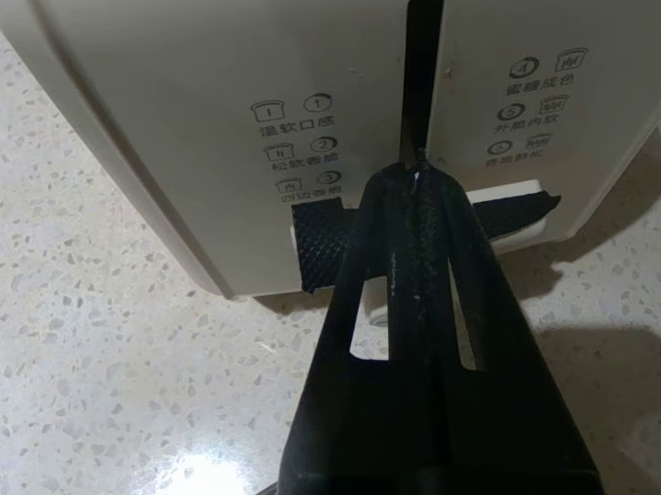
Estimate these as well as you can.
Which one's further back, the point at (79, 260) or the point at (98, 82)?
the point at (79, 260)

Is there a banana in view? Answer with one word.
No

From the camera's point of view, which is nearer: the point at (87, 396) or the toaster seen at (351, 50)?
the toaster seen at (351, 50)

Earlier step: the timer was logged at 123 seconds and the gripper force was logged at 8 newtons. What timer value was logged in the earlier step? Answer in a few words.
123 seconds

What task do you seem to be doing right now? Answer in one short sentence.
I seem to be operating the lever or control on the front of an appliance with the gripper.

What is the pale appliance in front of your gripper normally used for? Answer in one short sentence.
It is normally used for toasting slices of bread.

